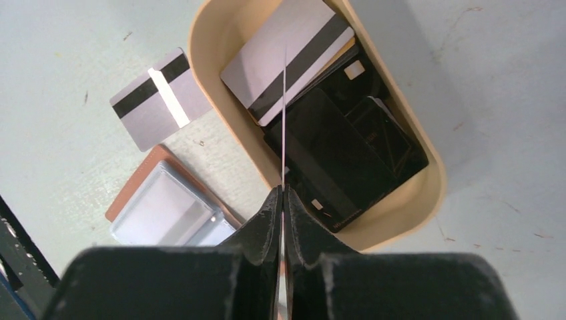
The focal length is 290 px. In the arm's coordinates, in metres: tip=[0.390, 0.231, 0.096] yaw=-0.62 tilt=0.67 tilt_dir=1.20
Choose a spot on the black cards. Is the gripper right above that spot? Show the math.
Black cards: pixel (347, 153)
Going straight down, the gripper lands at: (299, 163)
Gap right in the image ≈ 0.033 m
Gap up in the image ≈ 0.009 m
Image right, in the arm's axes = (cos(yaw), sin(yaw)) = (cos(-0.62), sin(-0.62)) = (0.814, -0.581)
Image up, in the arm's axes = (-sin(yaw), cos(yaw)) = (0.581, 0.814)
Move = gap right * image right + gap up * image up = 0.033 * (0.814, -0.581) + 0.009 * (0.581, 0.814) = (0.032, -0.012) m
Goal = tip + move = (0.390, 0.231) + (0.032, -0.012) = (0.422, 0.219) m
Distance to move = sqrt(0.032^2 + (-0.012)^2) = 0.034 m
Lined up (within 0.02 m)? 0.034 >= 0.02, so no
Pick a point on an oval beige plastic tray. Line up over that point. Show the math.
Oval beige plastic tray: pixel (407, 200)
Going straight down, the gripper lands at: (299, 163)
Gap right in the image ≈ 0.077 m
Gap up in the image ≈ -0.026 m
Image right, in the arm's axes = (cos(yaw), sin(yaw)) = (cos(-0.62), sin(-0.62)) = (0.814, -0.581)
Image up, in the arm's axes = (-sin(yaw), cos(yaw)) = (0.581, 0.814)
Move = gap right * image right + gap up * image up = 0.077 * (0.814, -0.581) + (-0.026) * (0.581, 0.814) = (0.048, -0.066) m
Goal = tip + move = (0.390, 0.231) + (0.048, -0.066) = (0.438, 0.165) m
Distance to move = sqrt(0.048^2 + (-0.066)^2) = 0.082 m
Lined up to begin with (within 0.02 m)? 0.082 >= 0.02, so no
